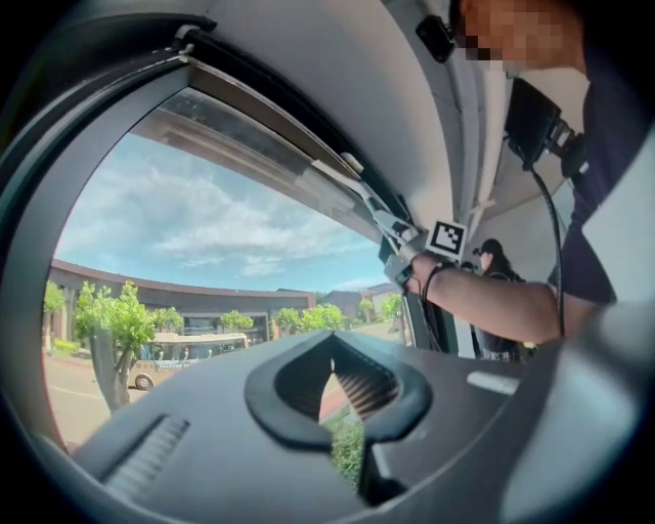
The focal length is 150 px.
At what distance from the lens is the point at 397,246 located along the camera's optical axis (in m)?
0.292

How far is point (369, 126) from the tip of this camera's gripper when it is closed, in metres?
0.500

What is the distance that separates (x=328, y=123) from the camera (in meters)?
0.242

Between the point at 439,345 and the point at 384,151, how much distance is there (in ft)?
2.265

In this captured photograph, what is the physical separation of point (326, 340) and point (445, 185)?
0.839 metres

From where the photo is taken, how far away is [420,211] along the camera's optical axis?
78.2 centimetres

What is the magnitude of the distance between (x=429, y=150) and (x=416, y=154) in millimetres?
52

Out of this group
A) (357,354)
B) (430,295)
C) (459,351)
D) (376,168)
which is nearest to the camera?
(357,354)

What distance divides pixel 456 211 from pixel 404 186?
1.128 meters

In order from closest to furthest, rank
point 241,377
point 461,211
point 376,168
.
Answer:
point 241,377, point 376,168, point 461,211

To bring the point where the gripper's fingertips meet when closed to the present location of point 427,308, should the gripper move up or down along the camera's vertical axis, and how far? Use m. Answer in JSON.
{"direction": "down", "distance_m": 0.123}

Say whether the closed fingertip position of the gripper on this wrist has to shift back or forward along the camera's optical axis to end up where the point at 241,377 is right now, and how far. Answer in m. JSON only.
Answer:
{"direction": "back", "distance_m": 0.060}

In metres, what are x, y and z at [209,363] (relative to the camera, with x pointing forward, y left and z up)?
(0.054, 0.056, -0.049)

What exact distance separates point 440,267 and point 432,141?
18.48 inches

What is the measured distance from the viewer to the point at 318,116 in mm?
222

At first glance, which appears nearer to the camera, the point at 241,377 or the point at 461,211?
the point at 241,377

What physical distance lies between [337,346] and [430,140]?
62.8 centimetres

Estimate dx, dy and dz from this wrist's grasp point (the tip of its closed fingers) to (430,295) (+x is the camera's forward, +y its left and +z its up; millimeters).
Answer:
(113, -158, -6)

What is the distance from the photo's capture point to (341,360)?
0.092m

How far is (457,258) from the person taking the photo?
20.9 cm

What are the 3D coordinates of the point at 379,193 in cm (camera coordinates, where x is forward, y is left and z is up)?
(42.0, -14.7, 18.8)

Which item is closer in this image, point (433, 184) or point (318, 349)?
point (318, 349)

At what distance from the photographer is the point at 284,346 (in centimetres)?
7.9

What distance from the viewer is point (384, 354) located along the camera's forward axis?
0.072 metres

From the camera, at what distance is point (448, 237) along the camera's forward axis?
8.56 inches

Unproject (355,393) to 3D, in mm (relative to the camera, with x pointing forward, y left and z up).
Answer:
(81, -18, -87)
